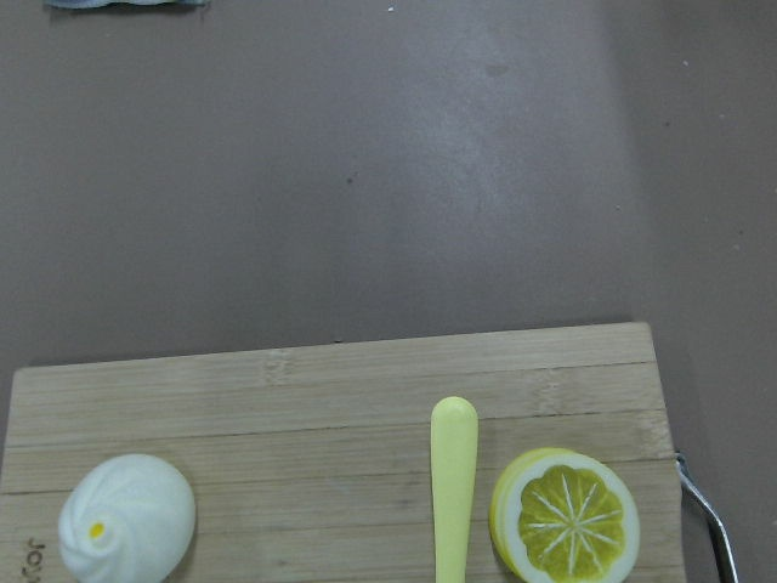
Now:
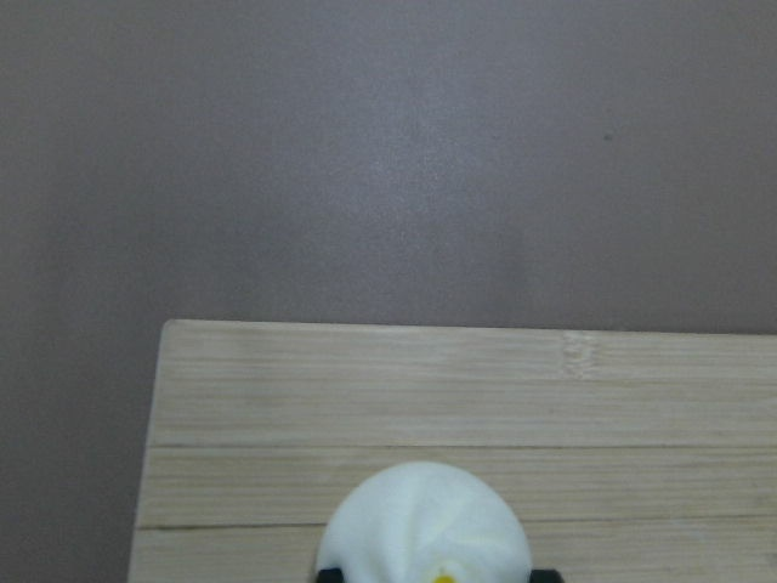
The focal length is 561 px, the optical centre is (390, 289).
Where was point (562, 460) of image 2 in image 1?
[253, 442]
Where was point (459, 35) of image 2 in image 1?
[236, 114]
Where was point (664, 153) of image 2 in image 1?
[395, 185]
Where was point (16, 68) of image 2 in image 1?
out of view
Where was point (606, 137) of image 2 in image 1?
[346, 180]
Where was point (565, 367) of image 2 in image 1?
[264, 377]
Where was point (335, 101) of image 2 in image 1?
[139, 189]
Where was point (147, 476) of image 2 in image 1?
[4, 465]
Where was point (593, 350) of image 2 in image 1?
[286, 362]
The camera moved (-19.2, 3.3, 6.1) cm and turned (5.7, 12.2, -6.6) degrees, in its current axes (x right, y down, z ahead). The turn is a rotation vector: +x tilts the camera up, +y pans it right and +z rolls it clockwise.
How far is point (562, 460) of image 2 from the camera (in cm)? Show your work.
Same point in image 1: (253, 442)
Lens distortion: small
Corrected for the turn = (253, 442) rotated by (-5.7, -12.2, 6.6) degrees = (87, 494)
Shift in x = 87 − 562 = -475 px
Pixels from centre = 87 − 390 = -303 px
Depth = (focal length × move right − pixels from centre × move ahead) / shift = (561 × (-19.2) − (-303) × 6.1) / (-475) = (-10771.2 − (-1848.3)) / (-475) = -8922.9 / (-475) = 18.8 cm
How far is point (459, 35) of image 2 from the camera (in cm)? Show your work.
Same point in image 1: (236, 114)
Lens distortion: small
Corrected for the turn = (236, 114) rotated by (-5.7, -12.2, 6.6) degrees = (124, 138)
Shift in x = 124 − 459 = -335 px
Pixels from centre = 124 − 390 = -266 px
Depth = (focal length × move right − pixels from centre × move ahead) / shift = (561 × (-19.2) − (-266) × 6.1) / (-335) = (-10771.2 − (-1622.6)) / (-335) = -9148.6 / (-335) = 27.3 cm
